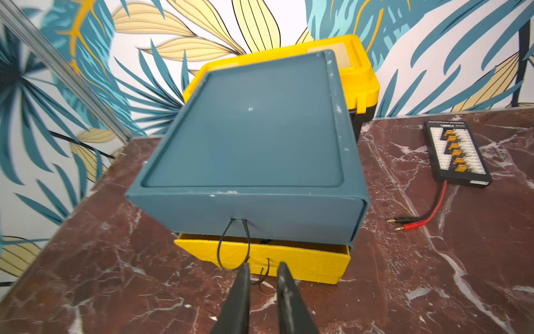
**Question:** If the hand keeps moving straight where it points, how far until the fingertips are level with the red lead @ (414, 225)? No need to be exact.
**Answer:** 16 centimeters.

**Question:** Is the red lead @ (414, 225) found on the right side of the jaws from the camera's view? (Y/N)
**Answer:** Y.

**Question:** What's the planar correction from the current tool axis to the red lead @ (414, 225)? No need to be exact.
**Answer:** 24 centimeters to the right, then 13 centimeters down.

